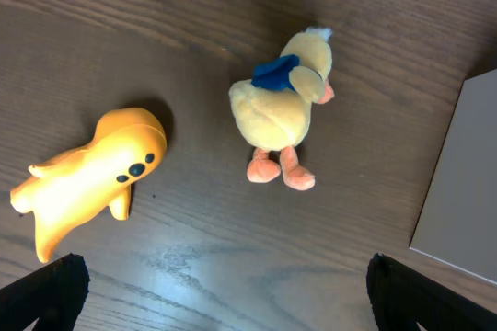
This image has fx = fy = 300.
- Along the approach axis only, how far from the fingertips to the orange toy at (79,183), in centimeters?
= 13.9
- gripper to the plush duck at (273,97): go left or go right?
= right
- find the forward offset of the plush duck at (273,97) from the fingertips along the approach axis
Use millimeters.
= 176
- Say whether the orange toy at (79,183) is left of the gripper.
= Yes
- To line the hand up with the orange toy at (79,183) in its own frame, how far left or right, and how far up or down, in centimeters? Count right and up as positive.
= (-11.6, -4.7)
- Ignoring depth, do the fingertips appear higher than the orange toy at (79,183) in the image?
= No
